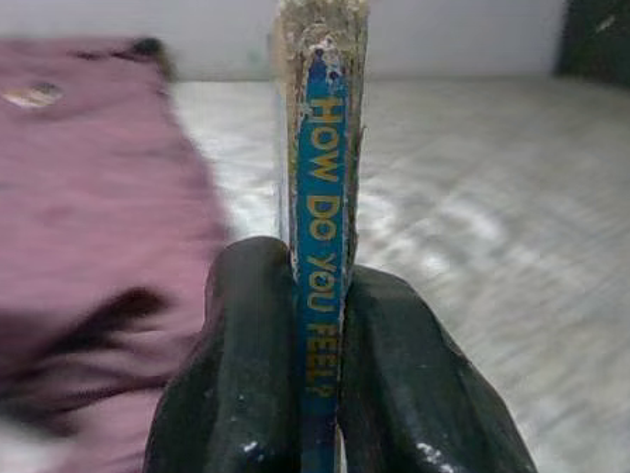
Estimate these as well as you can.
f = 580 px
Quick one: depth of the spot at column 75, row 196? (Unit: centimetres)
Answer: 54.2
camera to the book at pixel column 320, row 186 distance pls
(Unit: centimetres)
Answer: 7.8
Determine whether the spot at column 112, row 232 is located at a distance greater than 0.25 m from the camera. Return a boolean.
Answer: True
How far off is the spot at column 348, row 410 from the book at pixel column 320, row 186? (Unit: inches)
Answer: 1.2
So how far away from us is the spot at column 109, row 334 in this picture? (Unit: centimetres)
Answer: 24.6
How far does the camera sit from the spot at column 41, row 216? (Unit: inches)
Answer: 19.4
